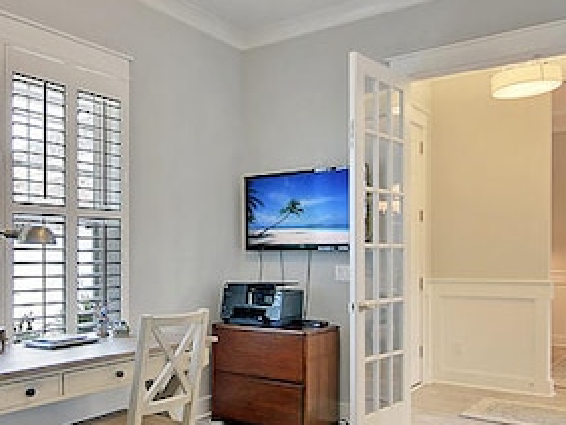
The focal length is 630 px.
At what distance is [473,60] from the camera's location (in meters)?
4.11

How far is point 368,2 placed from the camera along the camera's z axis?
14.6 ft

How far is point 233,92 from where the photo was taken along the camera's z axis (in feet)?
15.9

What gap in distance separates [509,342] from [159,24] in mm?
3962

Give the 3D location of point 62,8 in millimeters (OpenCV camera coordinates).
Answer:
(-1213, -1116, 3378)

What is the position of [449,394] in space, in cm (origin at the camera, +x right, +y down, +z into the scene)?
(137, 154, 550)

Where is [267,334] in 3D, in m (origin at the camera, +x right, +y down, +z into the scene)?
(-0.11, 0.80, 4.08)

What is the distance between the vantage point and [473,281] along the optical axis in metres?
5.96

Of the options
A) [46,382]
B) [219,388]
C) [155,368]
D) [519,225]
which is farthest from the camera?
[519,225]

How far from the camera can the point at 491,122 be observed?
6022 mm

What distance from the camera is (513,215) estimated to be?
5.83 meters

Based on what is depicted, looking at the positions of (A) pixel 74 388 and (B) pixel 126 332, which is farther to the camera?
(B) pixel 126 332

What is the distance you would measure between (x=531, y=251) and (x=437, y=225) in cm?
79

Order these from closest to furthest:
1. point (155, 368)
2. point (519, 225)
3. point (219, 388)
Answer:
point (155, 368) < point (219, 388) < point (519, 225)

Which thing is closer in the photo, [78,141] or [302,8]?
[78,141]

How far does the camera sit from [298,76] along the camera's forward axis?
4719mm

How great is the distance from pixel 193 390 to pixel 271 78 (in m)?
2.78

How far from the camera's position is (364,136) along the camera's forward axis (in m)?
3.77

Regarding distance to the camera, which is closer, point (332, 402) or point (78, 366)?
point (78, 366)

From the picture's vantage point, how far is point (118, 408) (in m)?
3.65

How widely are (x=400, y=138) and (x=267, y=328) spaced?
1476 millimetres

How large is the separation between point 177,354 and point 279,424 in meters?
1.60

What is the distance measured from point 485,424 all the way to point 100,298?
2829mm
